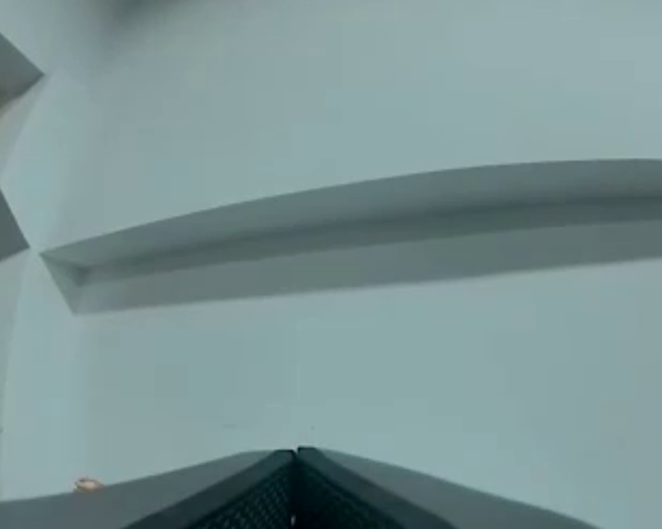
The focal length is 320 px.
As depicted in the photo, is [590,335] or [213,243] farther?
[213,243]

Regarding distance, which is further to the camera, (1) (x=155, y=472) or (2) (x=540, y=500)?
(1) (x=155, y=472)

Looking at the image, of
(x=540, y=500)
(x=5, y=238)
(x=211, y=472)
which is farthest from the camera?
(x=5, y=238)

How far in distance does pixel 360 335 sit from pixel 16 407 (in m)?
0.88

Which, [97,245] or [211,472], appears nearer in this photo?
[211,472]

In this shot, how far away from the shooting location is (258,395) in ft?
2.04

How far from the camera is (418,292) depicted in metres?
0.64

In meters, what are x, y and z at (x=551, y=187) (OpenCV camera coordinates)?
(0.448, -0.159, 0.592)

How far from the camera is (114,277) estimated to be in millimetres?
812

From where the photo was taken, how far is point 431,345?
1.966ft

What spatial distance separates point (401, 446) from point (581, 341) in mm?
404

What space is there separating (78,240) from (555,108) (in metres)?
1.13

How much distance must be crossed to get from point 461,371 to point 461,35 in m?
0.76

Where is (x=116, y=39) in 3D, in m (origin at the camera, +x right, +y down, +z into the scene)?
(-0.930, -1.033, 1.110)

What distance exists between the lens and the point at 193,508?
58 mm

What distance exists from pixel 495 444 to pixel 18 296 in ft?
3.82

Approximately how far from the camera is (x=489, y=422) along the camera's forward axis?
52.7 cm

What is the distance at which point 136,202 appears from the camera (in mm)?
677

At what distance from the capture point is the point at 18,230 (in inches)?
25.87

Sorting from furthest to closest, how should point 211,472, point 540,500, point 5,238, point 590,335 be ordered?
point 5,238
point 590,335
point 540,500
point 211,472

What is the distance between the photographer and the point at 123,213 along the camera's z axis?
67.4 centimetres

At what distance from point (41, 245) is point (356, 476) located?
1048 mm

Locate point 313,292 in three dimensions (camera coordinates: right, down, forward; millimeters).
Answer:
(-36, 59, 683)
